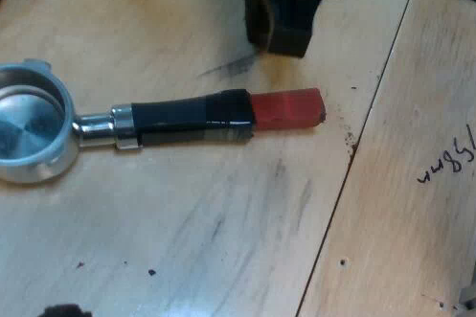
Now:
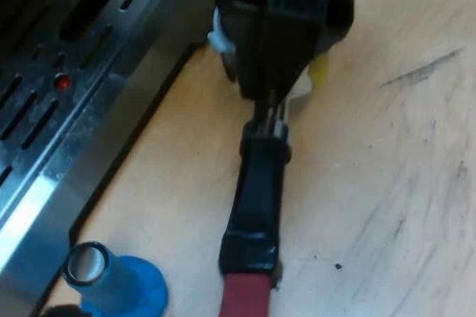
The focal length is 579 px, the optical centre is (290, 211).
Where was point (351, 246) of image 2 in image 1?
[166, 250]
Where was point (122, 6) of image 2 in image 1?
out of view
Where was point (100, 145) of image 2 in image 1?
out of view
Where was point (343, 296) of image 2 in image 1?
[156, 305]
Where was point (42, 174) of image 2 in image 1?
out of view
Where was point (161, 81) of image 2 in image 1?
out of view
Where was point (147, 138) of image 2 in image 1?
out of view
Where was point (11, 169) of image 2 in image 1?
out of view
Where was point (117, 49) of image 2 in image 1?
out of view
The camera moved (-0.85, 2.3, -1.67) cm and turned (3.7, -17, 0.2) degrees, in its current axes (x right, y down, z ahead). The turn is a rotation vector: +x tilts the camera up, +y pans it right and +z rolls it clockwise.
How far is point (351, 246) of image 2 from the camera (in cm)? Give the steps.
Match in image 1: (166, 250)
Lens distortion: small
With the camera's turn undone = (166, 250) rotated by (-3.7, 17, -0.2) degrees = (340, 287)
Disparity in y = 287 - 246 = 41 px
Pixels from centre = 287 - 211 = 76 px
Depth = (focal length * move down - pixels from centre * move ahead) / disparity = (579 * 2.3 - 76 * (-1.67)) / 41 = (1331.7 - (-126.92)) / 41 = 1458.62 / 41 = 35.6 cm
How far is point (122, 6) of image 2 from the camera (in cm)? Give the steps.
Match in image 1: out of view, so can't triangulate
Depth ≈ 36.6 cm
